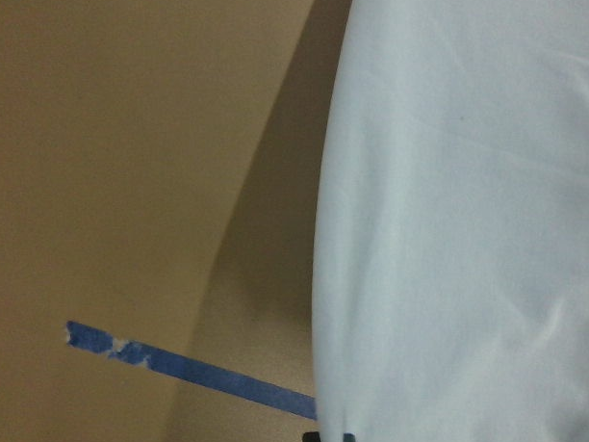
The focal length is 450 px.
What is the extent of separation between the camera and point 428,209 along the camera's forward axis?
0.682 feet

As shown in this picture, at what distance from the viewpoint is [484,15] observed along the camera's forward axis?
20.9 cm

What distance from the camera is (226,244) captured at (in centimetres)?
19.4

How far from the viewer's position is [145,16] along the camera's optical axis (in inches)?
7.17

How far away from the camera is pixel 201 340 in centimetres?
19.5

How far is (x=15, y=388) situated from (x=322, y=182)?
0.501 feet

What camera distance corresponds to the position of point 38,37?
0.576 feet

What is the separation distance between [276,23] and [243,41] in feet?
0.054

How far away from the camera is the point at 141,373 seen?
191 millimetres

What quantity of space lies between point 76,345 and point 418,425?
153 millimetres

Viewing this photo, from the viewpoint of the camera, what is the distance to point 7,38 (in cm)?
17.4

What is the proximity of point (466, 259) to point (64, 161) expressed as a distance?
182 mm

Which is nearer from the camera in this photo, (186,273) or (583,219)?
(186,273)

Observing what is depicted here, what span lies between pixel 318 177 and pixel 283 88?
4.2cm

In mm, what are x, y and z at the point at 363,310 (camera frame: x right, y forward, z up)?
(30, 195, -39)

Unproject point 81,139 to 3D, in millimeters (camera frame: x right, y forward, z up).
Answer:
(-86, 181, 33)

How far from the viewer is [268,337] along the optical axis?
201 mm

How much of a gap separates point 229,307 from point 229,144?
0.071 meters

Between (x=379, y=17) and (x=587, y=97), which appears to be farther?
(x=587, y=97)

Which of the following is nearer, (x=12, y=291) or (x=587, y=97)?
(x=12, y=291)

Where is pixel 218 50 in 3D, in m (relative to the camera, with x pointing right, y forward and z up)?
(-0.032, 0.188, 0.072)
